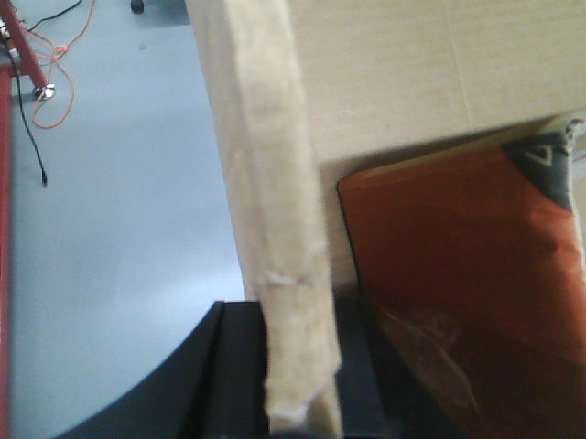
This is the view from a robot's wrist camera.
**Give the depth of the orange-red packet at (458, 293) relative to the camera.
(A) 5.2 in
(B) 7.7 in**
(B)

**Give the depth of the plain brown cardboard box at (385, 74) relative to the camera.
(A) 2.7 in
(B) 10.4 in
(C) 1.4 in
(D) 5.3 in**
(B)

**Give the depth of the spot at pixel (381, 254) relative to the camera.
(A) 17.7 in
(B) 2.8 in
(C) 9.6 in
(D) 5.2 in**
(C)

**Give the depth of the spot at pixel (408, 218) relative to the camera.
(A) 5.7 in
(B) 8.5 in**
(B)

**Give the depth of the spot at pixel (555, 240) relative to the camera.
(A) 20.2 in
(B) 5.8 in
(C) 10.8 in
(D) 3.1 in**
(B)

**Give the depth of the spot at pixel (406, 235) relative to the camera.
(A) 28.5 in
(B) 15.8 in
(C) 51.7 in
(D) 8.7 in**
(D)

